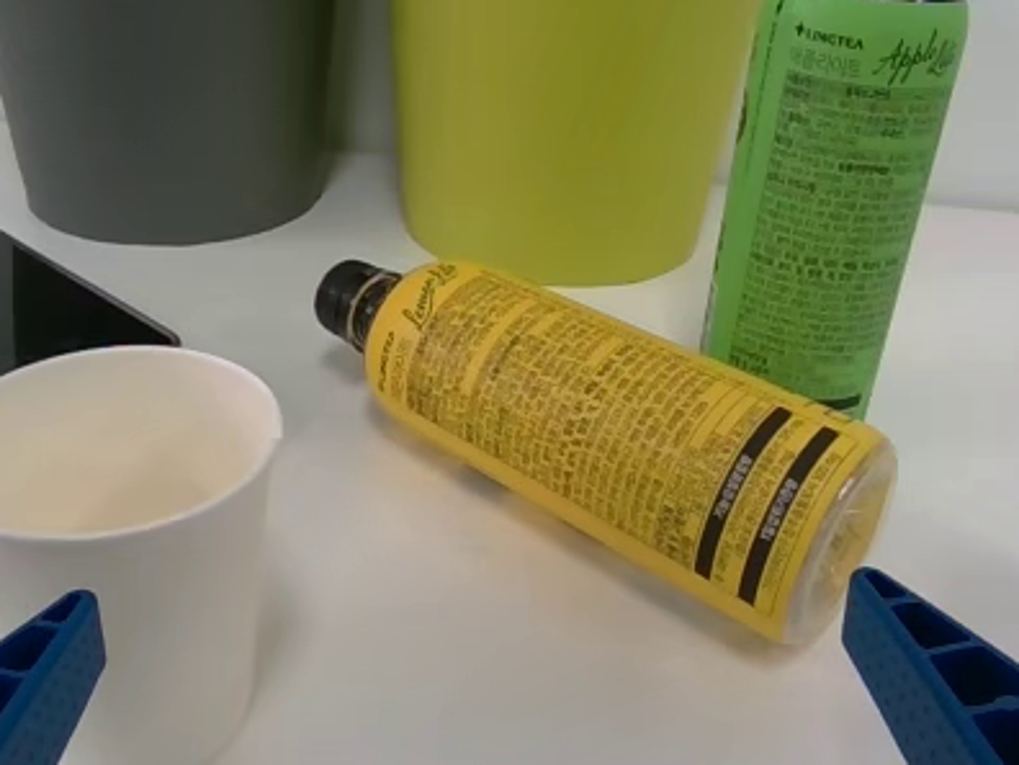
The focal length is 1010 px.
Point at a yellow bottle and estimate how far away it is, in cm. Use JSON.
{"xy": [773, 511], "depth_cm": 25.2}
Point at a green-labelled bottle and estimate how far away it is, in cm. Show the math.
Location: (853, 70)
Endpoints: (746, 81), (940, 131)
Size in pixels = √((940 - 746)² + (131 - 81)²) = 200 px
Actual size ≈ 6.1 cm
Distance = focal length × actual size / size in pixels = 1010 × 6.1 / 200 = 30.8 cm
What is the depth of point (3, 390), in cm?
22.6
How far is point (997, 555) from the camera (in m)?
0.321
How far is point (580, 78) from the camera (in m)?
0.431
